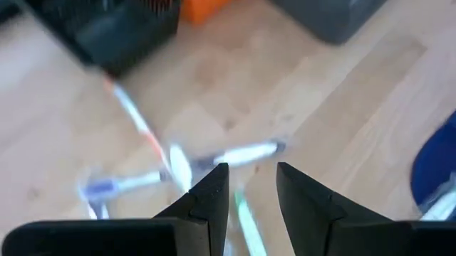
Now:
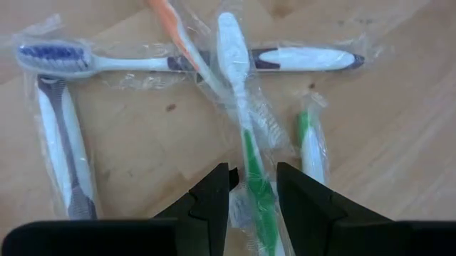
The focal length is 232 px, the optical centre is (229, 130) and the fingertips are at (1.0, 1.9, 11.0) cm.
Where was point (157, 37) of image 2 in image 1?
[153, 162]
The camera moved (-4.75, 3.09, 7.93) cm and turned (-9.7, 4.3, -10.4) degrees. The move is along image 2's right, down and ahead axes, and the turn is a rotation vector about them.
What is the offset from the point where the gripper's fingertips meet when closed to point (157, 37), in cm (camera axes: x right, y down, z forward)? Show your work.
Match in image 1: (153, 162)
Lens distortion: small
Corrected for the turn = (153, 162) rotated by (9.7, -4.3, 10.4) degrees = (133, 107)
Disparity in y = 107 - 37 = 70 px
Pixels from centre = 107 - 130 = -23 px
Depth = (focal length × move down - pixels from centre × move ahead) / disparity = (232 × 3.09 - (-23) × 7.93) / 70 = (716.88 - (-182.39)) / 70 = 899.27 / 70 = 12.8 cm
Right of the camera = (x - centre x) × depth / focal length = (157 - 229) × 12.8 / 232 = -4.0 cm
Down from the camera = (y - centre y) × depth / focal length = (37 - 130) × 12.8 / 232 = -5.1 cm
From the fingertips = (right, down, depth) - fingertips = (-4.0, -5.1, 12.8) - (1.0, 1.9, 11.0) = (-5.0, -7.0, 1.8) cm
Between the fingers? no
